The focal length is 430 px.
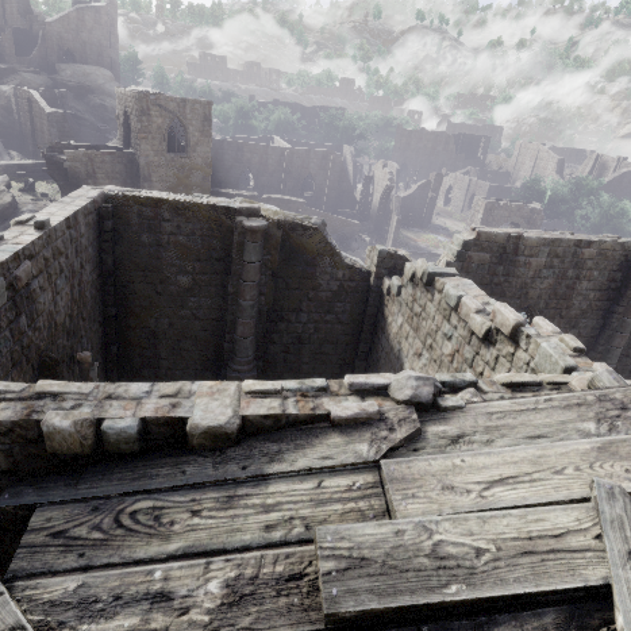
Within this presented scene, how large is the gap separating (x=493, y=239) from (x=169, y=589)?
14250 millimetres

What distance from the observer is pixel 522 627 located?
3492mm

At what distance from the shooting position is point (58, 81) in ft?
188

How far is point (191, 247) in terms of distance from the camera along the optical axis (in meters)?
13.4

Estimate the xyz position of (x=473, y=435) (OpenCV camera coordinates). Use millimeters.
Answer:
(1748, 1308, 4899)

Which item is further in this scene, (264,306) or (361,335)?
(361,335)

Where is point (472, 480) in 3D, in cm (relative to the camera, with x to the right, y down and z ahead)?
(154, 160, 438)

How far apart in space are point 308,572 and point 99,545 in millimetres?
1954

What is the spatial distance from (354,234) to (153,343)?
33.2m

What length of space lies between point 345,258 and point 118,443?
11352 millimetres

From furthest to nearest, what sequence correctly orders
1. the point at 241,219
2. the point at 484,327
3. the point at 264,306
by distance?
the point at 264,306, the point at 241,219, the point at 484,327

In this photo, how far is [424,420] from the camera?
16.7 ft

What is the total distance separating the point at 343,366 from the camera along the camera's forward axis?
16422 mm

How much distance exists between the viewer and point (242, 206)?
43.0 feet

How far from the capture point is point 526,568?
367 cm

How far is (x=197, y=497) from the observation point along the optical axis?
447 cm

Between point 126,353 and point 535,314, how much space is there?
15141 millimetres

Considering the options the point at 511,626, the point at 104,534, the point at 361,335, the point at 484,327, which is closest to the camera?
the point at 511,626

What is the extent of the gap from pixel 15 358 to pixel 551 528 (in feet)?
29.2

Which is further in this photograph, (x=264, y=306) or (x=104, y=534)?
(x=264, y=306)

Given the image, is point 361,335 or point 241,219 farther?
point 361,335

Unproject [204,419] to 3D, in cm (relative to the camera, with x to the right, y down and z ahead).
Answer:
(-117, 108, 466)

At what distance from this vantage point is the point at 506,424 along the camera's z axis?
500 cm
